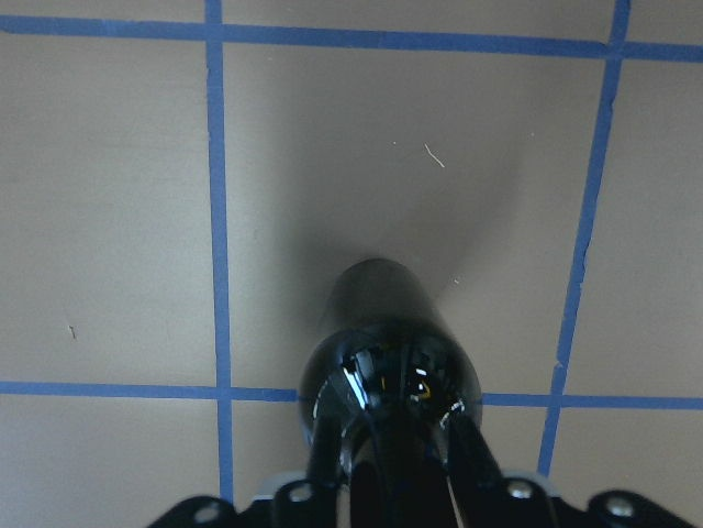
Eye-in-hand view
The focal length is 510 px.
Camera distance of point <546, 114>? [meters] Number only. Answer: 0.315
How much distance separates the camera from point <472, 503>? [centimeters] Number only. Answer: 12.3
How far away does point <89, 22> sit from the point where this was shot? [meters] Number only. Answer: 0.296
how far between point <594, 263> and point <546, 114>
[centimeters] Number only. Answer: 10.5
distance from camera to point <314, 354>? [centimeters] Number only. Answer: 19.9
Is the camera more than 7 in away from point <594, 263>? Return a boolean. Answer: true
